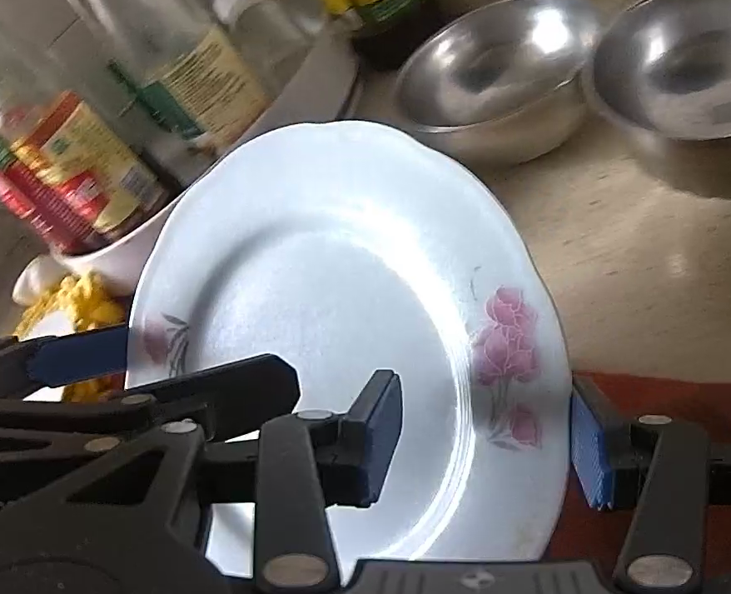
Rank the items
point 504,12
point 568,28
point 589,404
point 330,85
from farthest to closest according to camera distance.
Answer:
point 330,85
point 504,12
point 568,28
point 589,404

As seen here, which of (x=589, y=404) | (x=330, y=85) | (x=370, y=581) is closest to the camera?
(x=370, y=581)

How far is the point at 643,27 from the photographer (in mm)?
235

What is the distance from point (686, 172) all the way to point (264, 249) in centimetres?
14.8

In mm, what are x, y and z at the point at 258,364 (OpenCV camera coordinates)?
(-29, 18, 166)

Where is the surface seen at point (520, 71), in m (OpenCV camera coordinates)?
(0.079, -0.117, 0.299)

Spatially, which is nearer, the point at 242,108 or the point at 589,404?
the point at 589,404

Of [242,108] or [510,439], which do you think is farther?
[242,108]

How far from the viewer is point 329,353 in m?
0.177

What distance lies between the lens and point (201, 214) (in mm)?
201

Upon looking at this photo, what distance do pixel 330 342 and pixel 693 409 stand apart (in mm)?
119

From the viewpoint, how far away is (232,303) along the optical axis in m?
0.203

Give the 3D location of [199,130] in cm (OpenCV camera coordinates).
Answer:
(-10.5, -9.9, 36.4)

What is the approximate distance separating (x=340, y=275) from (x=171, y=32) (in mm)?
233

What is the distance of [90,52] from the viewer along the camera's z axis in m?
0.559

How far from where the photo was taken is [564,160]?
0.290m

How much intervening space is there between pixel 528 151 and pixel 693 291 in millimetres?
104

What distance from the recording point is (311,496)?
0.247ft

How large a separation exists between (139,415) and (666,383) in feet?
0.540

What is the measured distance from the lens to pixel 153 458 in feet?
0.285

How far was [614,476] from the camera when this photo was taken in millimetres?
90

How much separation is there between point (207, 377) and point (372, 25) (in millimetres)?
335

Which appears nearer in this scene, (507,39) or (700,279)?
(700,279)
